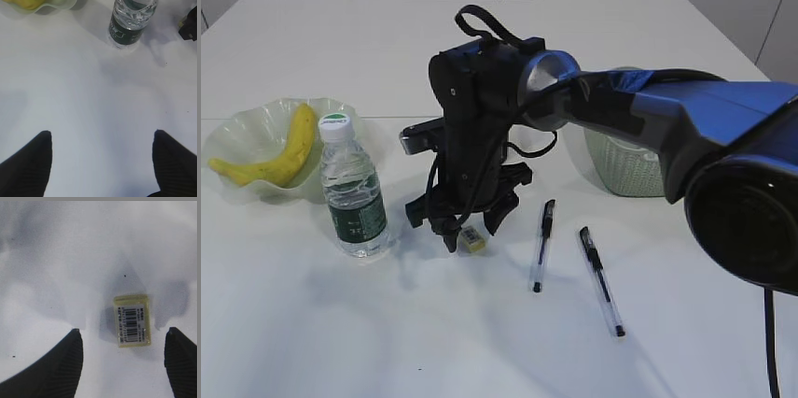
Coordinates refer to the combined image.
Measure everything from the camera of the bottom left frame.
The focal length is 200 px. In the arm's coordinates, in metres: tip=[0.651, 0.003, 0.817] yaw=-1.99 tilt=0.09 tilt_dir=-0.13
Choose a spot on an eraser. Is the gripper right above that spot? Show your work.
Eraser: pixel (131, 319)
Spot straight below the gripper: (122, 328)
Offset right in the picture: about 0.006 m
Offset up in the picture: about 0.006 m
Picture right, in the arm's axes = (cos(yaw), sin(yaw)) = (cos(-1.99), sin(-1.99)) = (-0.407, -0.913)
Picture up, in the arm's axes = (-sin(yaw), cos(yaw)) = (0.913, -0.407)
Move = offset right * picture right + offset up * picture up = 0.006 * (-0.407, -0.913) + 0.006 * (0.913, -0.407) = (0.003, -0.008) m
New position = tip + move = (0.651, 0.003) + (0.003, -0.008) = (0.654, -0.005) m
Distance to move = sqrt(0.003^2 + (-0.008)^2) = 0.009 m
Lined up (within 0.02 m)? 0.009 < 0.02, so yes
